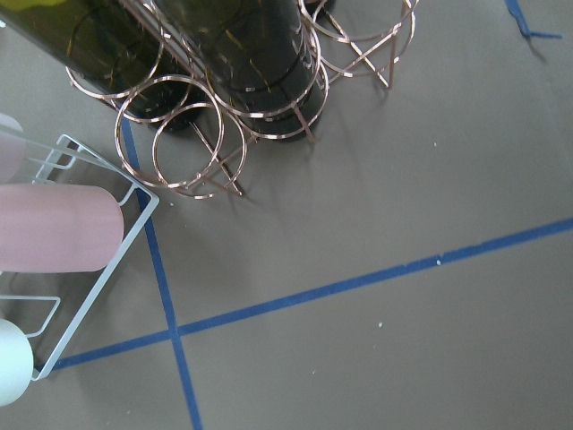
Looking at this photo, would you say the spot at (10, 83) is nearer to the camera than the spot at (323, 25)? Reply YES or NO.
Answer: NO
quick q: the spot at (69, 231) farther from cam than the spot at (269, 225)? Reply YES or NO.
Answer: NO
